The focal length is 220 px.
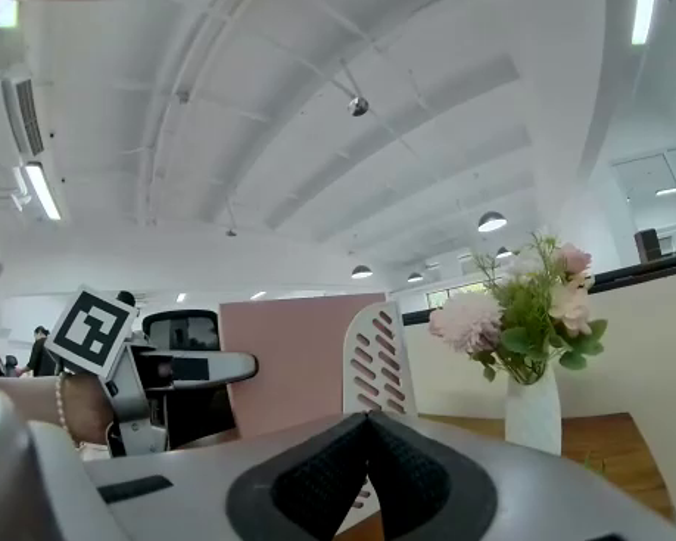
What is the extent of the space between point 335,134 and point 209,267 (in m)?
3.21

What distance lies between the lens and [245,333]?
0.23 meters

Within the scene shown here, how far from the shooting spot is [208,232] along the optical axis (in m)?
4.19

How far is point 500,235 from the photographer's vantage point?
4808 mm

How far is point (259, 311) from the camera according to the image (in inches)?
9.48

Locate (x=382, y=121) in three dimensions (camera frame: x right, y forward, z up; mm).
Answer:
(523, 2678, 1983)

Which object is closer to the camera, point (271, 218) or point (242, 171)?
point (242, 171)

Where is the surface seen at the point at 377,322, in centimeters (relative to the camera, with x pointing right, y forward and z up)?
(5.6, 30.5, -7.3)

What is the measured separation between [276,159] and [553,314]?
3656 mm

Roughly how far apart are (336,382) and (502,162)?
4.51m

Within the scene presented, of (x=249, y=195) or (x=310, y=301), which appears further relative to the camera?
(x=249, y=195)

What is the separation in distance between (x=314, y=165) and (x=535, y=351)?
3783 millimetres

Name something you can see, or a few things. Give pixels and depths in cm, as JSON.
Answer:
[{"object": "holder", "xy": [382, 357], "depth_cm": 29.1}, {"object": "folder", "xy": [289, 363], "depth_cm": 23.7}]

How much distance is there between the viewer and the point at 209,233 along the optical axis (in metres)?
4.20

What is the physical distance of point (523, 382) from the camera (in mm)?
177

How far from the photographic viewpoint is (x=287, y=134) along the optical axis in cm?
280.8

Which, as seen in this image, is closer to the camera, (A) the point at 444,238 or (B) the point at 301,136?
(B) the point at 301,136

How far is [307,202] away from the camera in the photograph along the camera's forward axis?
427.9cm
